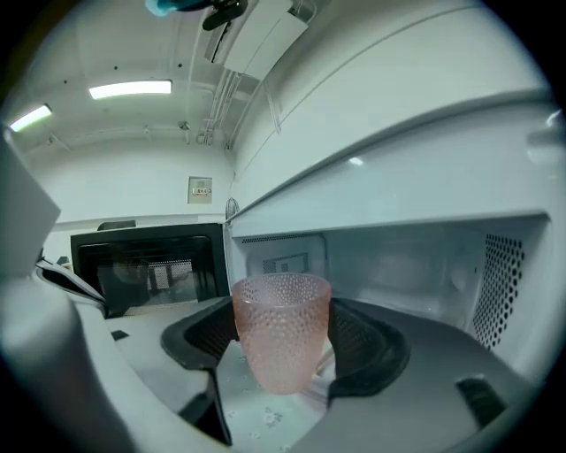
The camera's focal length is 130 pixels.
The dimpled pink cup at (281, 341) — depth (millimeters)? I'd estimate 64mm.
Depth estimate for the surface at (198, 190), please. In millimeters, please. Estimated at 2238mm.
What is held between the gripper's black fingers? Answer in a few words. A pink, textured cup
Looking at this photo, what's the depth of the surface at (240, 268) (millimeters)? Approximately 216mm.
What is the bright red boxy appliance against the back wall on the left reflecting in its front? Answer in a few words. That appliance is black, not red
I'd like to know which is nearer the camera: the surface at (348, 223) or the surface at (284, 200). The surface at (348, 223) is nearer the lens.
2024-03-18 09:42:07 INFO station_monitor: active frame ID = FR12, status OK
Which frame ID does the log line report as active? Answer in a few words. FR12
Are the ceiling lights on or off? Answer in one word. On
